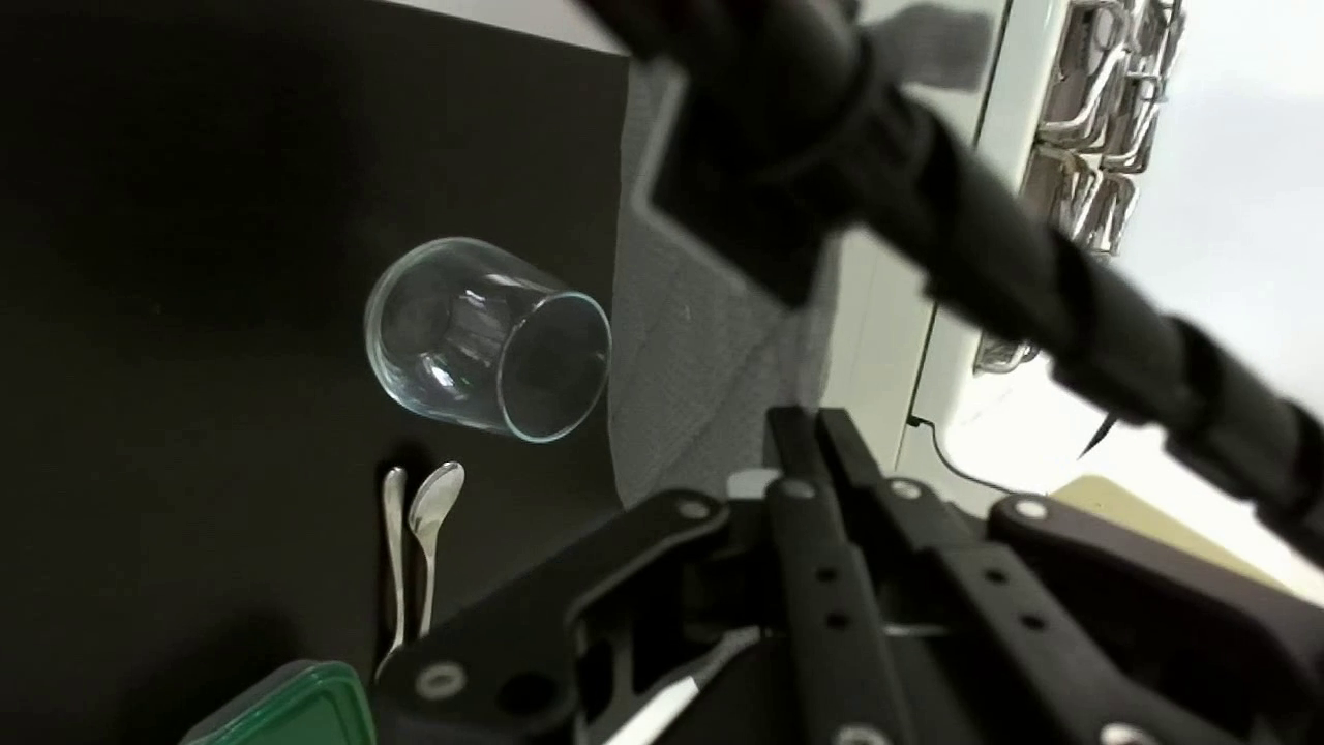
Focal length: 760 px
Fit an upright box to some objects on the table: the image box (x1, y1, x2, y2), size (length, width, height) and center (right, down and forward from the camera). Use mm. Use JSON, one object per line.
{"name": "clear drinking glass", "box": [365, 238, 611, 443], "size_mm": [73, 69, 101], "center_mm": [-90, -17, 359]}

